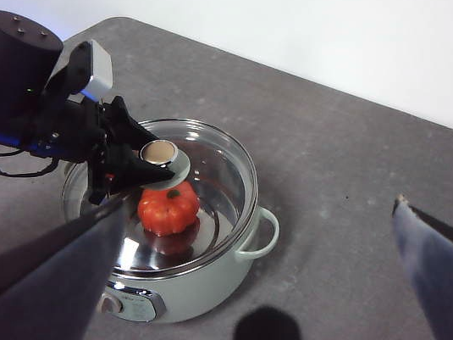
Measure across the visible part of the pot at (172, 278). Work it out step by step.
Actual span ≈ 25.8 cm
Edge pixels: (179, 321), (213, 126)
Span in the image = √((213 − 179)² + (321 − 126)²) = 198 px
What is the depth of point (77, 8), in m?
1.127
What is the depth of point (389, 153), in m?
0.747
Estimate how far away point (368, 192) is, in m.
0.675
